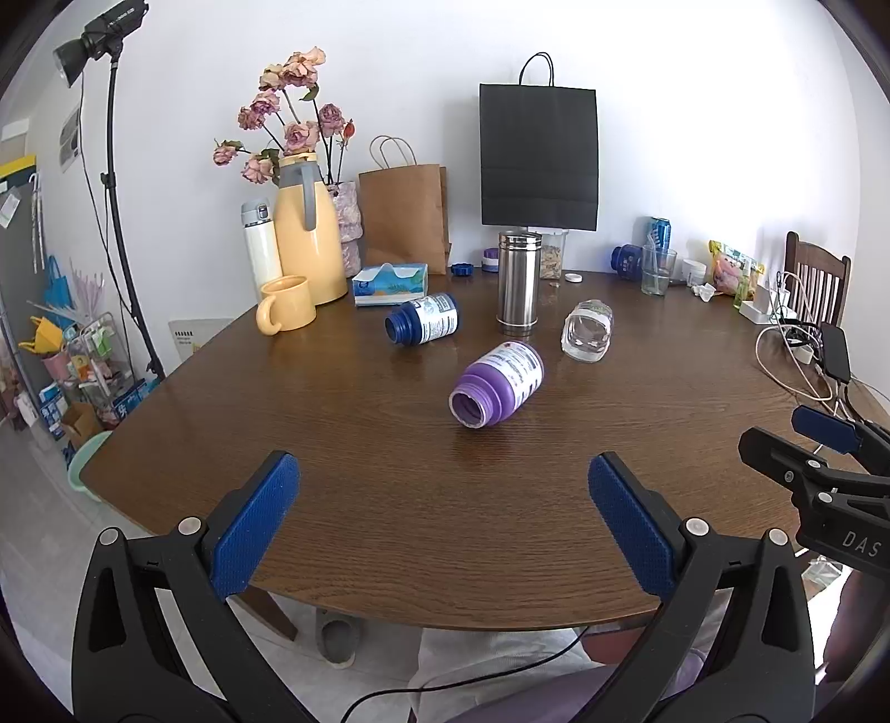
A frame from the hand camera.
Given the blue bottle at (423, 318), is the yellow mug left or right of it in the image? left
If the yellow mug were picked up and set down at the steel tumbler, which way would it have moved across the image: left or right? right
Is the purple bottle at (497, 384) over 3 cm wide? yep
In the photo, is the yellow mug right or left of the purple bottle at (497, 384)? left
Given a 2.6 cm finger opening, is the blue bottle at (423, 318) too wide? yep
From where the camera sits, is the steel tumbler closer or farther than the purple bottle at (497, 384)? farther
